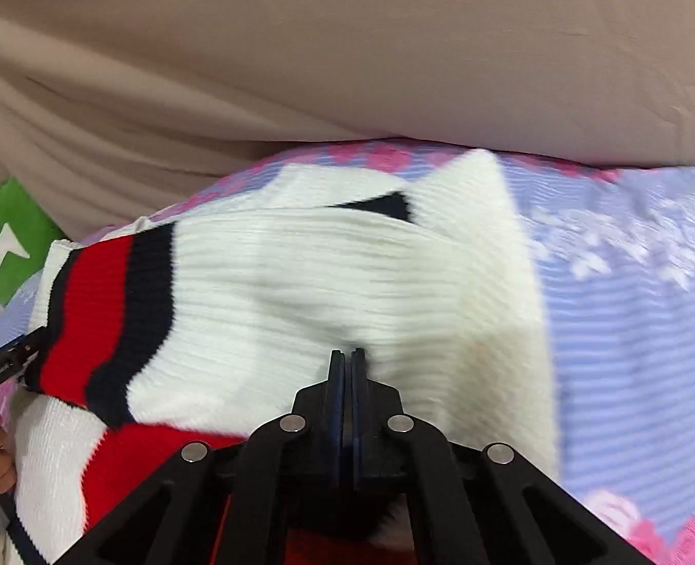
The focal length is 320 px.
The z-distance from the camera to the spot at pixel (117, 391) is 4.9 in.
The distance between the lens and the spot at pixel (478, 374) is 4.4 in.
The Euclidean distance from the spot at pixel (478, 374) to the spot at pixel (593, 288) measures 4.0 in.
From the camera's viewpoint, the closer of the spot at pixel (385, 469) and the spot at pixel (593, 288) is the spot at pixel (385, 469).
